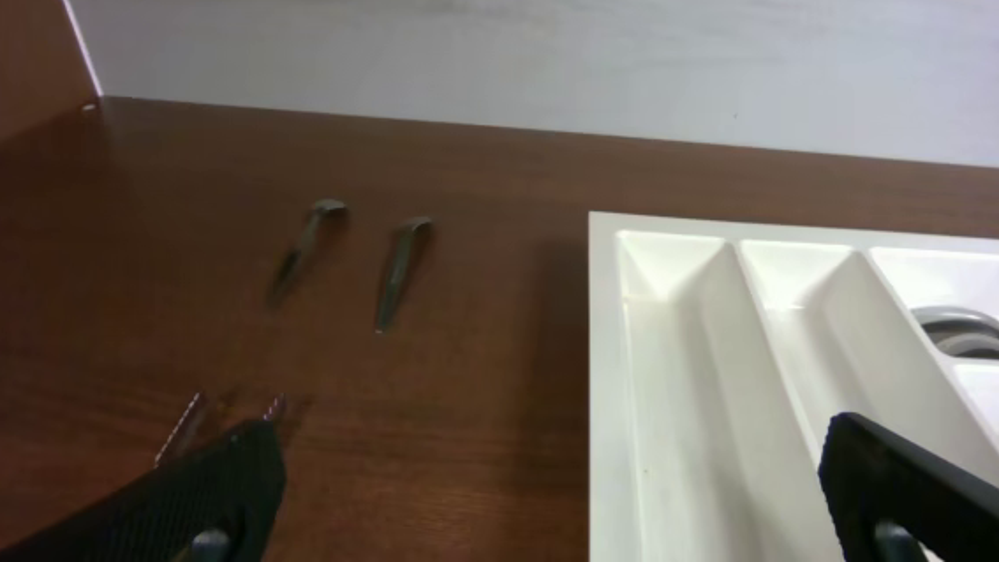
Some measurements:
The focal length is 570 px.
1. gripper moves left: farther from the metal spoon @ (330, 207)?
No
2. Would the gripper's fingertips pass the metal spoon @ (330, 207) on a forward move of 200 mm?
No
